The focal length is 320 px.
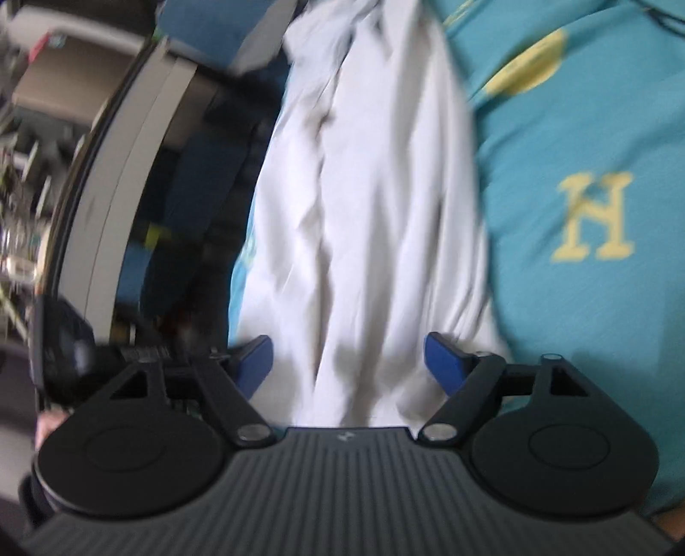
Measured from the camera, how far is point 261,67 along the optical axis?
0.83 m

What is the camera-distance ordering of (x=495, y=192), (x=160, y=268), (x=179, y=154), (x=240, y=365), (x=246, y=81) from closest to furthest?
(x=240, y=365), (x=495, y=192), (x=246, y=81), (x=179, y=154), (x=160, y=268)

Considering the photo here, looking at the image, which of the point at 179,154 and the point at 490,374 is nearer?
the point at 490,374

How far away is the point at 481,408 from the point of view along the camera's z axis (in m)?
0.06

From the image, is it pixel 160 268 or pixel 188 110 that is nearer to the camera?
pixel 188 110

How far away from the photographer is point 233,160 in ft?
4.03

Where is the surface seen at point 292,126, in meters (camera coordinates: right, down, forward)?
(-0.065, -0.162, 0.350)

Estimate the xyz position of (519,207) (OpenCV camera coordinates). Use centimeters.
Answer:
(9.2, -3.0, 15.1)

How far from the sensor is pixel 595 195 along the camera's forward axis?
0.391 ft

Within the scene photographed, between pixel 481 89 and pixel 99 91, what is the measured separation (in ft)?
6.81

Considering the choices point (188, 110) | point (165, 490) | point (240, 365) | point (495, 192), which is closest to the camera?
point (165, 490)

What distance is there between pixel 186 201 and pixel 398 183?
3.738 feet

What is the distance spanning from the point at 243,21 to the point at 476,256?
1.42 meters

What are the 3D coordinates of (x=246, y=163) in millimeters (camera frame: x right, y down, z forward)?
(-436, -432, 1292)

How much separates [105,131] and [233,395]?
33.73 inches

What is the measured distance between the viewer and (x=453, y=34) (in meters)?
0.21

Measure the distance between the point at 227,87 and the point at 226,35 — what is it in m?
0.63

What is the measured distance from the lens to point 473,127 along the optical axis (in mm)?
179

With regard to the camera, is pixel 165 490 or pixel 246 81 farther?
pixel 246 81

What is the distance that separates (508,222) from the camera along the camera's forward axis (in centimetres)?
15.6

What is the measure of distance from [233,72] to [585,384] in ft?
3.51

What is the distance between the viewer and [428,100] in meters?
0.18

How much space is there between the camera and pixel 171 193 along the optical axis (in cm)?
106.6
